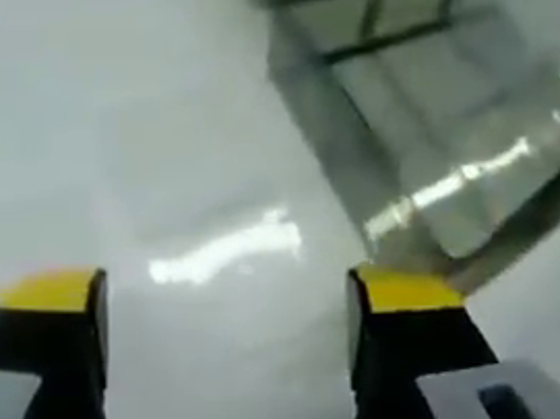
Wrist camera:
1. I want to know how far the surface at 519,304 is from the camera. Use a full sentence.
Relative to the camera, the surface at 519,304 sits at a depth of 15.3 centimetres.
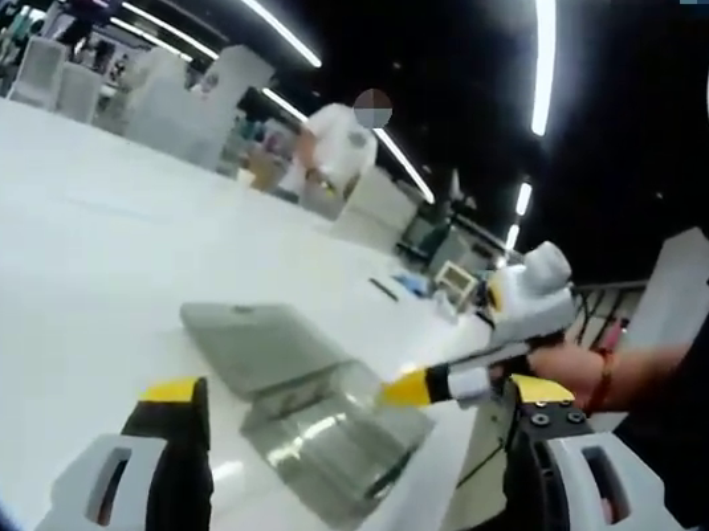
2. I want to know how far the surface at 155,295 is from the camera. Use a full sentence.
Relative to the camera, the surface at 155,295 sits at a depth of 25.3 centimetres.
